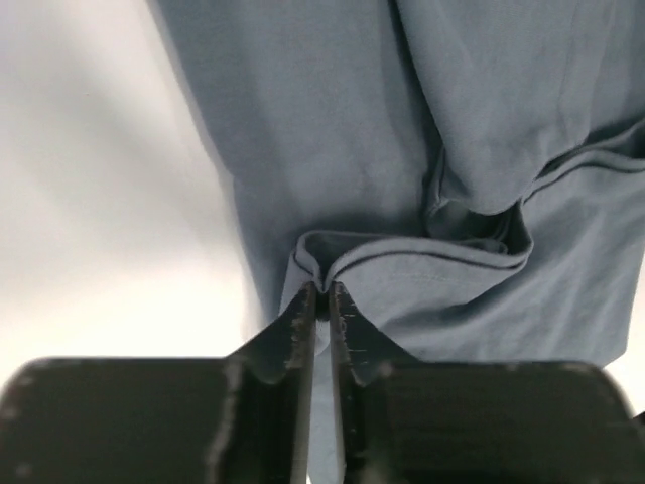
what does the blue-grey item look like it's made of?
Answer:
It looks like soft woven or knit fabric.
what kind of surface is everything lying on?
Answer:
It's a plain white surface, probably a tabletop.
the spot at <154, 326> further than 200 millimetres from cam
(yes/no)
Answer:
No.
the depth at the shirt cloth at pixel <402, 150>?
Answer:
157 millimetres.
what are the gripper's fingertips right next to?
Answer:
a folded, stitched edge of the fabric
